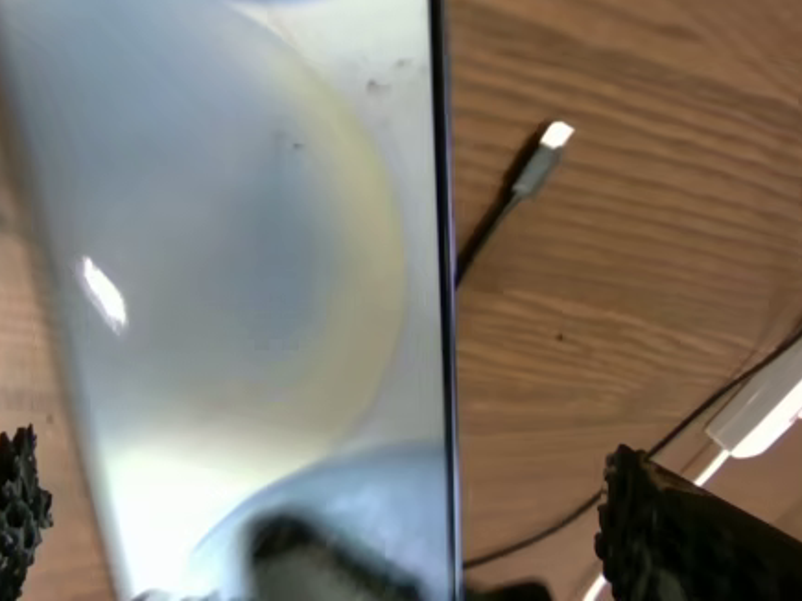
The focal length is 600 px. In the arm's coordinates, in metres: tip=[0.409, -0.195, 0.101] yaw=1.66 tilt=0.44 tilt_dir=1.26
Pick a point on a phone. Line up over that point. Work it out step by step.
Phone: at (218, 65)
Going straight down, the gripper lands at: (179, 189)
Error right in the image ≈ 0.014 m
Error up in the image ≈ 0.034 m
Image right, in the arm's axes = (cos(yaw), sin(yaw)) = (cos(1.66), sin(1.66)) = (-0.089, 0.996)
Image up, in the arm's axes = (-sin(yaw), cos(yaw)) = (-0.996, -0.089)
Move = error right × image right + error up × image up = 0.014 × (-0.089, 0.996) + 0.034 × (-0.996, -0.089) = (-0.035, 0.011) m
New position = tip + move = (0.409, -0.195) + (-0.035, 0.011) = (0.374, -0.184) m
Distance to move = √((-0.035)² + 0.011²) = 0.037 m
Already lined up (within 0.02 m)? 0.037 ≥ 0.02, so no
